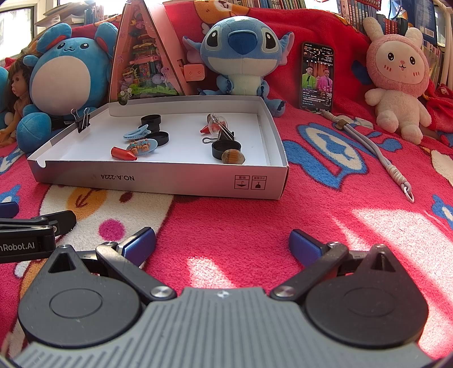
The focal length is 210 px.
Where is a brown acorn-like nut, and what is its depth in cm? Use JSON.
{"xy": [232, 156], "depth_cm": 21.0}
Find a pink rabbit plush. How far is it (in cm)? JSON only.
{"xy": [395, 109], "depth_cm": 31.5}
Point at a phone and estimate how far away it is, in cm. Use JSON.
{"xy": [316, 79], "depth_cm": 38.4}
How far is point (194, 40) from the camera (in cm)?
37.6
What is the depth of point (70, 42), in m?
0.270
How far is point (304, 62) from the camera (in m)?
0.378
